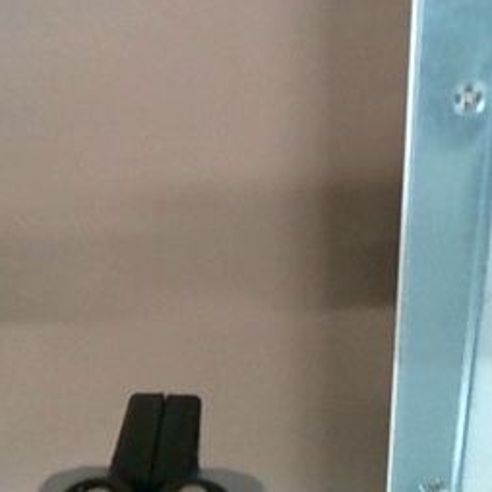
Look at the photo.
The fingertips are 0.07 metres off the table.
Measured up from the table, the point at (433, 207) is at 0.04 metres.
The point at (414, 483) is 0.04 metres above the table.
